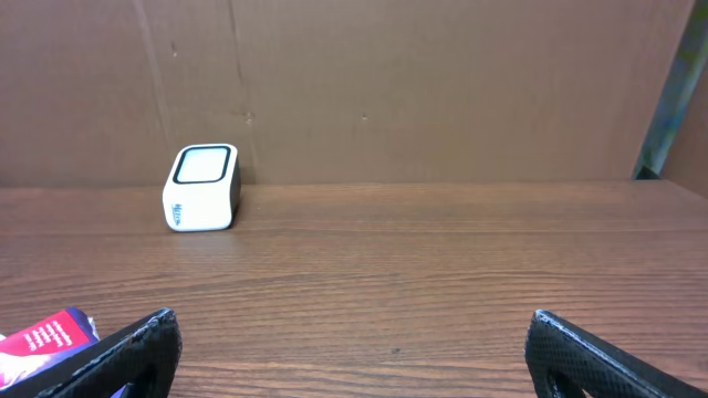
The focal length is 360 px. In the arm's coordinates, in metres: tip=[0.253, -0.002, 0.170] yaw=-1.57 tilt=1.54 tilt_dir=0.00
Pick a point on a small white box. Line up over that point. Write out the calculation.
Small white box: pixel (202, 187)
Going straight down, the gripper lands: below the image
Offset right in the image ≈ -0.204 m
Offset up in the image ≈ 0.369 m
Image right, in the arm's axes = (cos(yaw), sin(yaw)) = (cos(-1.57), sin(-1.57)) = (0.001, -1.000)
Image up, in the arm's axes = (-sin(yaw), cos(yaw)) = (1.000, 0.001)
Move = offset right × image right + offset up × image up = -0.204 × (0.001, -1.000) + 0.369 × (1.000, 0.001) = (0.369, 0.204) m
Target = tip + move = (0.253, -0.002) + (0.369, 0.204) = (0.622, 0.202) m
Distance to move = √(0.369² + 0.204²) = 0.422 m
Lined up already (within 0.02 m)? 0.422 ≥ 0.02, so no
